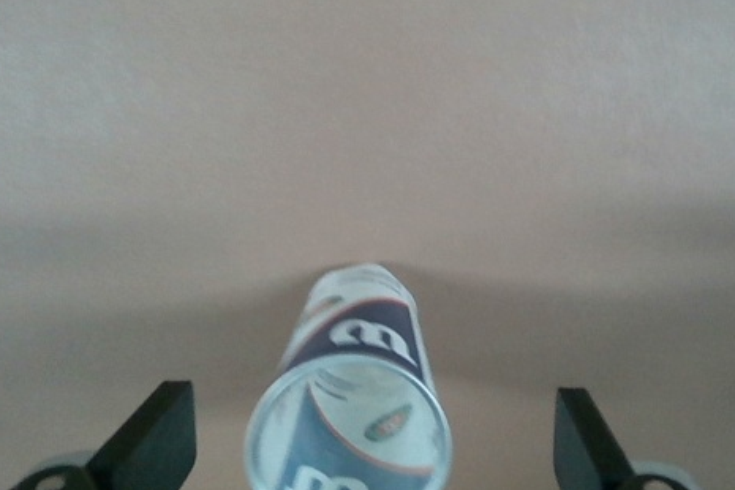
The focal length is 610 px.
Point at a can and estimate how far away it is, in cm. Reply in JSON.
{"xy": [348, 444], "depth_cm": 25.7}
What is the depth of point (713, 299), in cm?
44.6
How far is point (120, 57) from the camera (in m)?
0.411
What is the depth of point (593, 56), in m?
0.429
